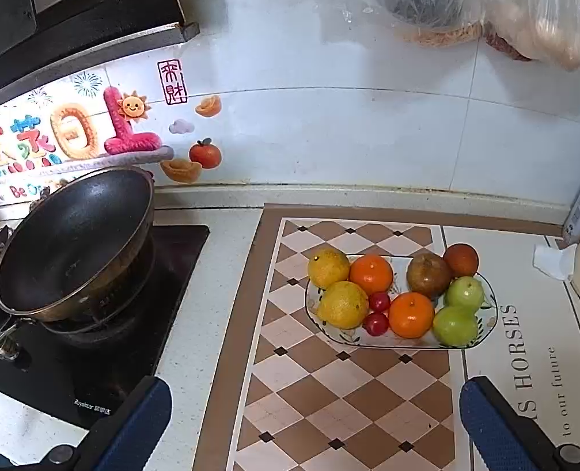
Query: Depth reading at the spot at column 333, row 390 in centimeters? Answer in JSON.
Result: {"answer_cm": 40.9}
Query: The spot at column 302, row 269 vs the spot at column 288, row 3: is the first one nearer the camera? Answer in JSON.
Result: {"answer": false}
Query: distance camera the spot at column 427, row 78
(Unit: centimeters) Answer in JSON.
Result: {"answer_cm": 47.1}
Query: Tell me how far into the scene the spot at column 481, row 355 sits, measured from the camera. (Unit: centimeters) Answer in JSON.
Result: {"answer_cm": 41.4}
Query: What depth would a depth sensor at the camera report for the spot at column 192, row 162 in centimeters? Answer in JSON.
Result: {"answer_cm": 64.7}
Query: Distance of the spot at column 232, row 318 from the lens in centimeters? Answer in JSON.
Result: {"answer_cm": 50.3}
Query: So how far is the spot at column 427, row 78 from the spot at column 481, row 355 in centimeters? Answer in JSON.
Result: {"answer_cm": 41.4}
